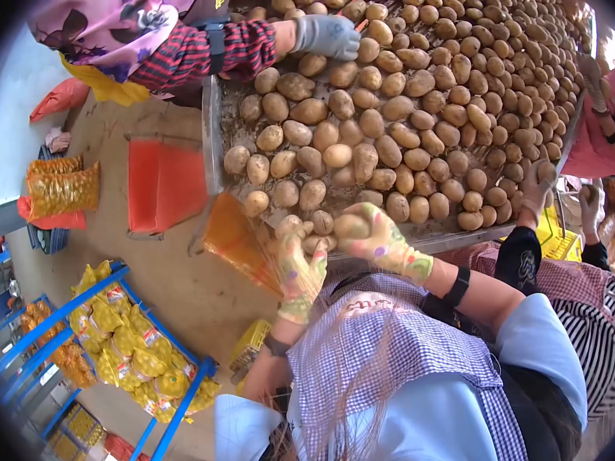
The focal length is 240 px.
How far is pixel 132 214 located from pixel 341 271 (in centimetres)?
72.5

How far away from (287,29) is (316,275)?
0.410m

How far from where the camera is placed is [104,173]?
54.82 inches

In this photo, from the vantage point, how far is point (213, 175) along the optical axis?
1.542ft

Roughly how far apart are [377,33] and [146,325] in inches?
78.43

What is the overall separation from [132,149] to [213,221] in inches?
15.83

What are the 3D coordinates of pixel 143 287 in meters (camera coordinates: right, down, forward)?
(-1.311, 0.457, 1.521)

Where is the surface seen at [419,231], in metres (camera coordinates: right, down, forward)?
(0.251, 0.002, 0.488)

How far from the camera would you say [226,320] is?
153.2 cm

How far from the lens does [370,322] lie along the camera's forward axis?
0.240 m

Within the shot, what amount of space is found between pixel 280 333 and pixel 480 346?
11.24 inches

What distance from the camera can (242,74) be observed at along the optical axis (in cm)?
33.3

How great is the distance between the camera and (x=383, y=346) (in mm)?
208

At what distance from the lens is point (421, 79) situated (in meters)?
0.361

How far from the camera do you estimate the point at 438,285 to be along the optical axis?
0.307 metres

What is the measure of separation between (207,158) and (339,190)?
293 mm

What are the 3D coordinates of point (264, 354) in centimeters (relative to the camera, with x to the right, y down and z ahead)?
(-7.2, 20.2, 34.5)

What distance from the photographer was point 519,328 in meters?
0.169
